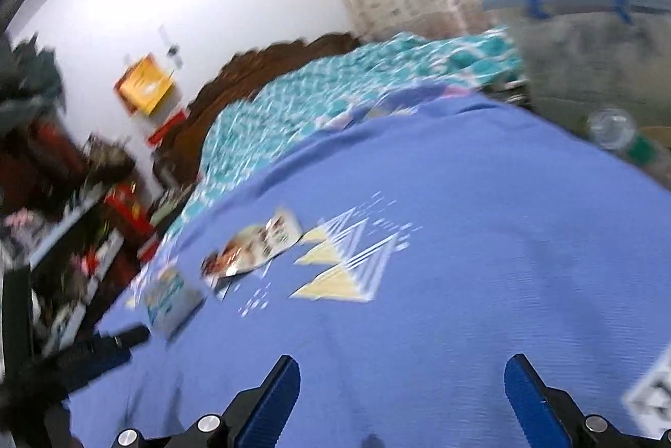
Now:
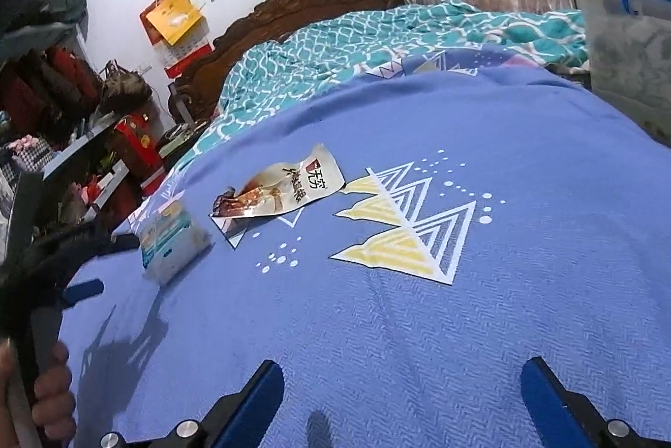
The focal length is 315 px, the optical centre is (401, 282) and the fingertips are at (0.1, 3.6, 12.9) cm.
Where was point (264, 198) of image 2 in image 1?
[240, 256]
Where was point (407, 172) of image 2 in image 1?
[349, 217]
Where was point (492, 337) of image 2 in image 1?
[402, 339]
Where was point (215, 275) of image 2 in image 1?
[208, 323]
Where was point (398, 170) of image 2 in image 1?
[342, 216]
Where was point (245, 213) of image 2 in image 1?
[227, 271]
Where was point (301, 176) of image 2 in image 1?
[269, 234]
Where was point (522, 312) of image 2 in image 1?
[426, 315]
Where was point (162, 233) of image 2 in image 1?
[162, 294]
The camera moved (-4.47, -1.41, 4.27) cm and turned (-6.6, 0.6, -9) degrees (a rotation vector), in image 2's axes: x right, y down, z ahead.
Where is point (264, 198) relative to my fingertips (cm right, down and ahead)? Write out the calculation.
Same point in image 1: (240, 256)
Lens distortion: too large to triangulate
Depth ≈ 25.4 cm
Right of the camera ≈ -12.2 cm
Down from the camera ≈ -7.5 cm
From the fingertips = (right, down, depth) - fingertips = (-12.2, -7.5, 25.4) - (0.1, 3.6, 12.9) = (-12.3, -11.1, 12.5) cm
Is that point where the fingertips would close? no
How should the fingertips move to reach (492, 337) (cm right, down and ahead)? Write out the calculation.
Same point in image 1: (402, 339)
Lens distortion: small
With the camera's turn undone = (402, 339) rotated by (6.6, -0.6, 9) degrees = (393, 301)
Disparity in x = 393 - 492 = -99 px
Pixels from centre = 393 - 401 = -8 px
Depth = (focal length × move right - pixels from centre × move ahead) / disparity = (315 × (-4.47) - (-8) × 4.27) / (-99) = (-1408.05 - (-34.16)) / (-99) = -1373.89 / (-99) = 13.9 cm
Right of the camera ≈ 4.2 cm
Down from the camera ≈ 2.5 cm
From the fingertips = (right, down, depth) - fingertips = (4.2, 2.5, 13.9) - (0.1, 3.6, 12.9) = (4.1, -1.1, 1.0) cm
Is that point where the fingertips would close? maybe
